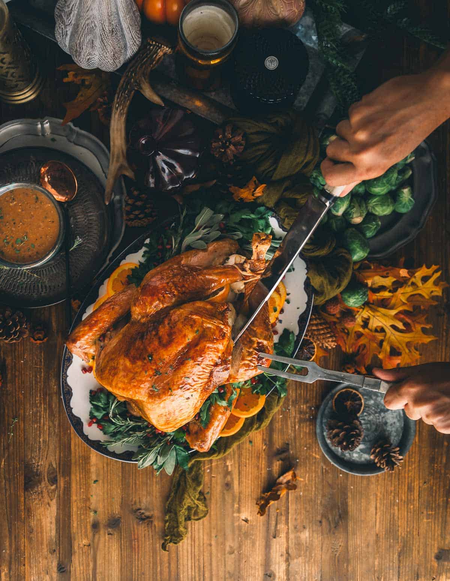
**How far is the antler located at (123, 104) from the copper spoon located at (63, 194)?
1. 15.5 centimetres
2. 23.9 centimetres**
1

**Would you say the roasted turkey lies more than 160 centimetres from where the camera is?
1. Yes
2. No**
2

**how far away is the oval serving platter from the camera in this shot
1. 65.8 centimetres
2. 96.7 centimetres**
2

**Measure how far the roasted turkey located at (180, 337) and the point at (206, 17) are from each other.
1. 21.4 centimetres
2. 44.1 centimetres**
2

**camera to the antler distance pls
1. 43.9 centimetres
2. 63.5 centimetres
3. 91.9 centimetres**
3

**depth from camera for the point at (398, 235)
1. 156.4 centimetres
2. 101.2 centimetres**
2

**Give the 3D distance separating the point at (128, 45) and the oval serving platter located at (89, 383).
1. 48.8 centimetres
2. 25.4 centimetres
3. 13.2 centimetres
4. 94.0 centimetres**
1

**Say the depth of the copper spoon located at (63, 194).
1. 92.7 centimetres
2. 175.9 centimetres
3. 48.8 centimetres**
1

